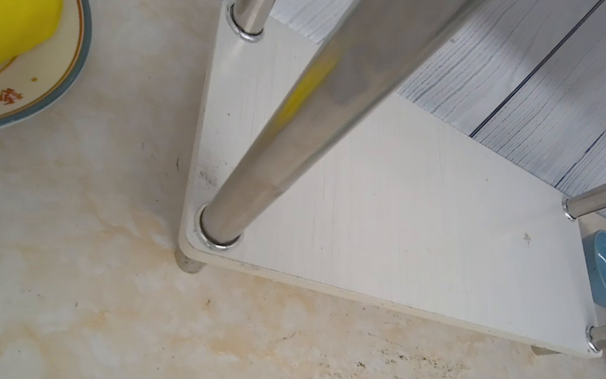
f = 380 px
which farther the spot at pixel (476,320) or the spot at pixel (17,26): The spot at pixel (476,320)
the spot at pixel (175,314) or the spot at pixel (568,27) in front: The spot at pixel (175,314)
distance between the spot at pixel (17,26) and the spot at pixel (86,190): 9.3 centimetres
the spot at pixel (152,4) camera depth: 35.1 centimetres
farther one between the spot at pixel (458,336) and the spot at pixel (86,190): The spot at pixel (458,336)
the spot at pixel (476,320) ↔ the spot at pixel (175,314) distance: 25.6 centimetres
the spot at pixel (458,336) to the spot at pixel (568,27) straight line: 34.3 centimetres
